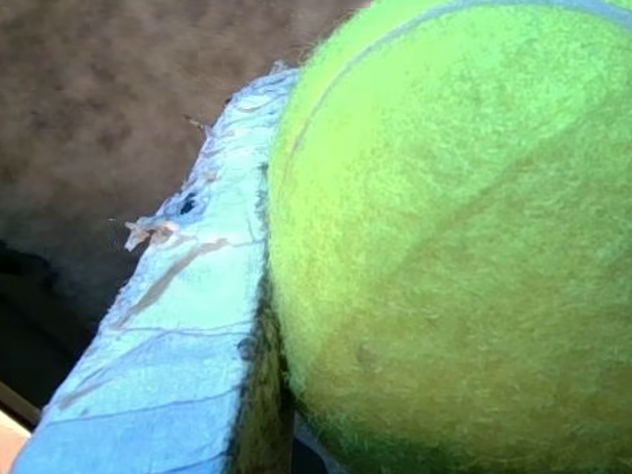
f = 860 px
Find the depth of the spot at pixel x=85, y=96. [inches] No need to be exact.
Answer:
Roughly 23 inches.
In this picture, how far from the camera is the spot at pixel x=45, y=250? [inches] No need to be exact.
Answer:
It's about 24 inches away.
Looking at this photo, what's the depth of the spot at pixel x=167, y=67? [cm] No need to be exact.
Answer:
Roughly 57 centimeters.
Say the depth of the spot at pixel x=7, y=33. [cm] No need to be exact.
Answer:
It's 58 centimeters away.
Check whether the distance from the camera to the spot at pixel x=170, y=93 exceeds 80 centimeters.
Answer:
nope
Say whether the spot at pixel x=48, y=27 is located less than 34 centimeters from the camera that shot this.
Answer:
nope
